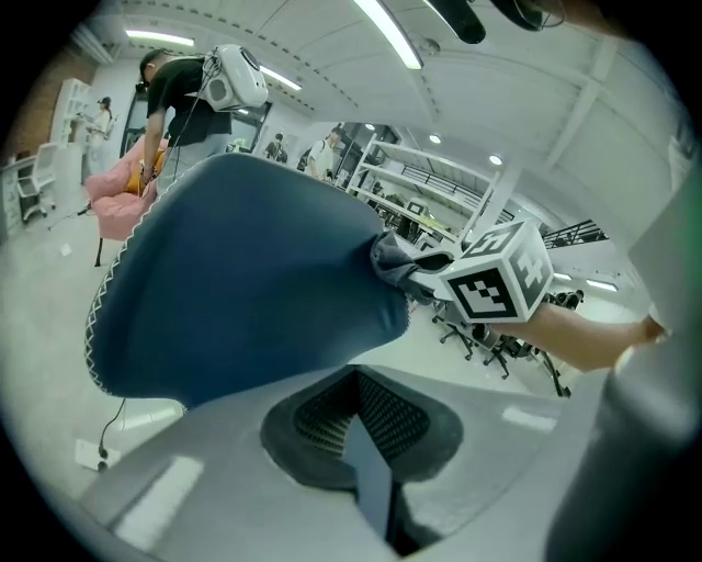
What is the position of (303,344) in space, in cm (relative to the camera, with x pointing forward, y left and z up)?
(22.8, 7.3, -9.1)

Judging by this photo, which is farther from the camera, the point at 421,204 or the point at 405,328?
the point at 421,204

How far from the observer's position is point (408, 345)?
1.38 metres

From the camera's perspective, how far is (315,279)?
209 millimetres

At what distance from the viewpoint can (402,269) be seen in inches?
9.59

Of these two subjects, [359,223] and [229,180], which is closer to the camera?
[229,180]

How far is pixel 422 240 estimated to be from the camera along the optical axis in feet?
7.04

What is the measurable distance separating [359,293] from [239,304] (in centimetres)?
17.4

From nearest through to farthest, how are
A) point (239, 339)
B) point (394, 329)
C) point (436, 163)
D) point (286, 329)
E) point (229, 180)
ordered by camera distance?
point (229, 180) < point (239, 339) < point (286, 329) < point (394, 329) < point (436, 163)

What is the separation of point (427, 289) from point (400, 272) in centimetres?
5.0

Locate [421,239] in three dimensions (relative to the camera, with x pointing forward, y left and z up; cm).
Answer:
(215.5, -95.0, 58.6)

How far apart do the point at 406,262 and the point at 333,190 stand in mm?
149

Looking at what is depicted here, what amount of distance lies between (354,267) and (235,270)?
0.16m

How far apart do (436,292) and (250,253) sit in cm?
20.6

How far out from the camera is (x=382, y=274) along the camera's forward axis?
253mm

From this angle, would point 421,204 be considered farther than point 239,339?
Yes

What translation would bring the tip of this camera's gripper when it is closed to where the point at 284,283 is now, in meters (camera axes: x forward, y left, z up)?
(0.073, 0.087, 0.051)

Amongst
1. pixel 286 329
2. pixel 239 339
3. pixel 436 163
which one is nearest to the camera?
pixel 239 339

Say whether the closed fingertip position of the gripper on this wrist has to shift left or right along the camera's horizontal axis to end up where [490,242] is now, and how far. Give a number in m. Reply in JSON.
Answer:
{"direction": "right", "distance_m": 0.120}

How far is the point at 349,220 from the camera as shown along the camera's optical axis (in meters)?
0.22

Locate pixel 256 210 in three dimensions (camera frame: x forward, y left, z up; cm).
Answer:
(14.0, 9.4, 7.0)

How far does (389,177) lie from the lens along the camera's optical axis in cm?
235.7

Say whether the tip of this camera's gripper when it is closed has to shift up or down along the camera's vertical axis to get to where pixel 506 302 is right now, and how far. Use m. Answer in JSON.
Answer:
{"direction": "up", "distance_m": 0.037}

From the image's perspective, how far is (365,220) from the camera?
240 mm

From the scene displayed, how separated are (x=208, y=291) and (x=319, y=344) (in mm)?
172

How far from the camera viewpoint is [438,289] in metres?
0.18

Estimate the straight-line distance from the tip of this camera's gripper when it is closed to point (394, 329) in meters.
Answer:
0.23
